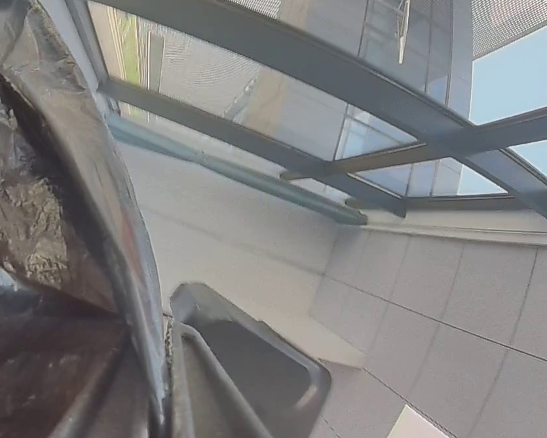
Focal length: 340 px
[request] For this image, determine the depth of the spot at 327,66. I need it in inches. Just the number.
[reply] 50.1
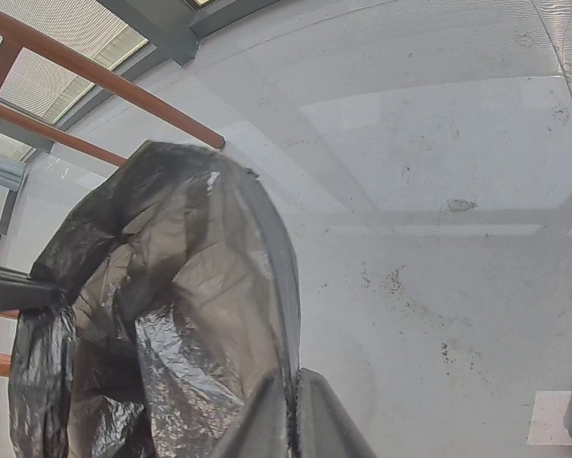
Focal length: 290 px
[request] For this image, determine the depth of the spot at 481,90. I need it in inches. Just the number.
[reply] 11.7
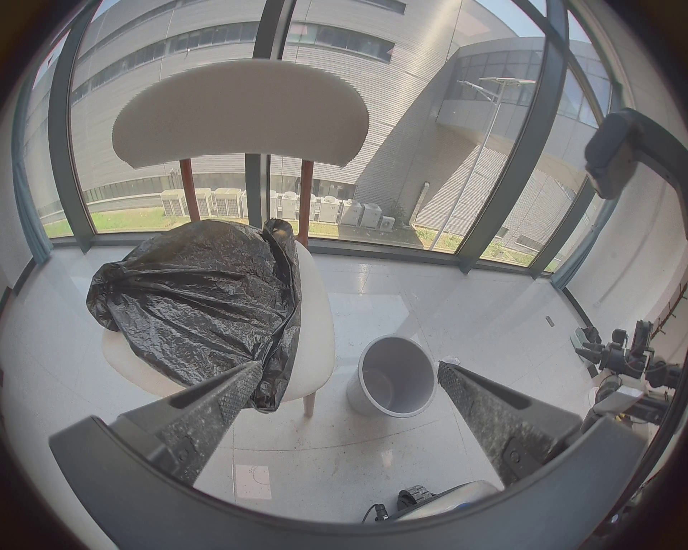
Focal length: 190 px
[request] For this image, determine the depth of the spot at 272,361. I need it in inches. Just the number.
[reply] 7.2
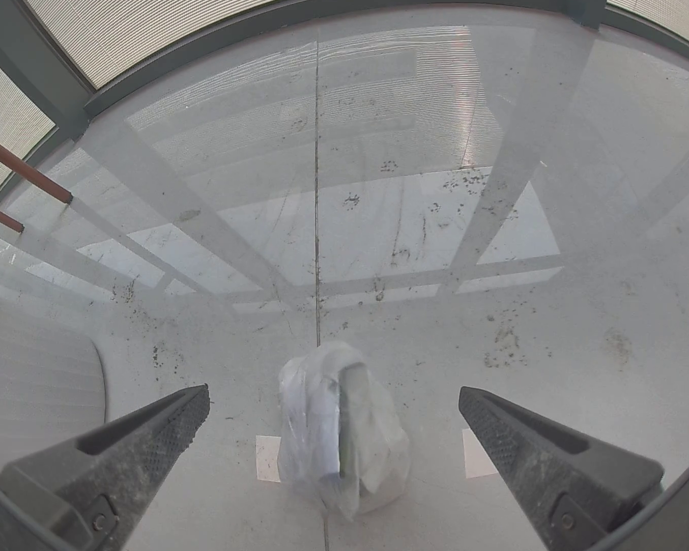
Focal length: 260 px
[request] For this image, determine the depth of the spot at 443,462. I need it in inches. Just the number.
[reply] 5.9
